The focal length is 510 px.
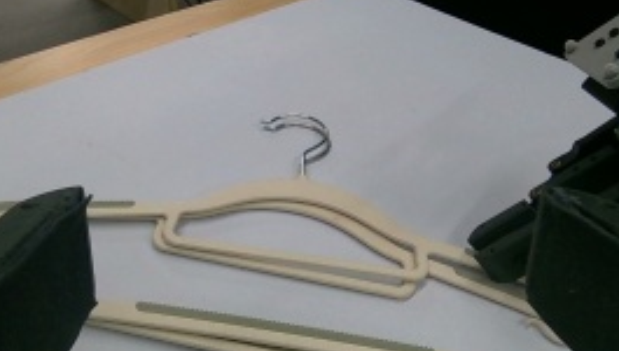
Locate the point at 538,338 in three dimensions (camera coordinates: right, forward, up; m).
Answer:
(0.120, 0.280, -0.086)

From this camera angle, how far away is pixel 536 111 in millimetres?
464

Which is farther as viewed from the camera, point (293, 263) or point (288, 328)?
point (293, 263)

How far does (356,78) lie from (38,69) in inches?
11.82

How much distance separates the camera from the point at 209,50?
1.577ft

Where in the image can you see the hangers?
(288, 204)

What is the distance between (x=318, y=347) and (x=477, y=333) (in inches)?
3.41

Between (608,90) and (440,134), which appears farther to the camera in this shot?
(440,134)

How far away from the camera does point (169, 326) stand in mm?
249

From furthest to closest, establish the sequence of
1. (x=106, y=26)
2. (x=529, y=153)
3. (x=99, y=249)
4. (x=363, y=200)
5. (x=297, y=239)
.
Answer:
1. (x=106, y=26)
2. (x=529, y=153)
3. (x=363, y=200)
4. (x=297, y=239)
5. (x=99, y=249)

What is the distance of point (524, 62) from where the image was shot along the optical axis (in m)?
0.535

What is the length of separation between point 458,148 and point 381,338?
0.626 feet

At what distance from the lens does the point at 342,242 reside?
0.314 m

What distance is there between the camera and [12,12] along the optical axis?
1791 mm

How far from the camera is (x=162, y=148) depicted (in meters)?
0.361

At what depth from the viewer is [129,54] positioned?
1.634ft

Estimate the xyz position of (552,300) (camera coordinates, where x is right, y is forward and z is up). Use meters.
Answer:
(0.044, 0.096, -0.023)

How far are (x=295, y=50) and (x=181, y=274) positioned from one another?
290 mm
